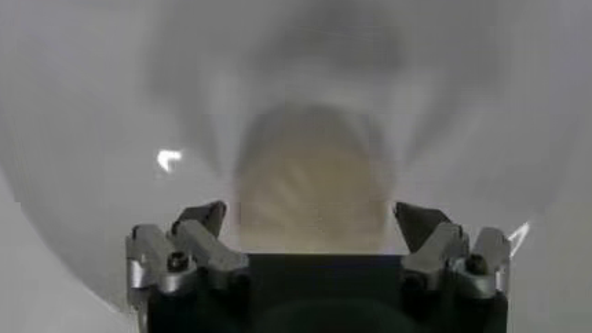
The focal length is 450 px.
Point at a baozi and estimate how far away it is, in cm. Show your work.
Pixel: (313, 172)
Edges: (234, 179), (391, 179)
Size in pixels = 391 - 234 = 157 px
Physical size ≈ 8.8 cm
Depth = focal length × physical size / size in pixels = 450 × 8.8 / 157 = 25.2 cm
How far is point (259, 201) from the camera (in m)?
0.248
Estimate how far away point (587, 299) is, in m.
0.279
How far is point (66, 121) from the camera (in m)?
0.237
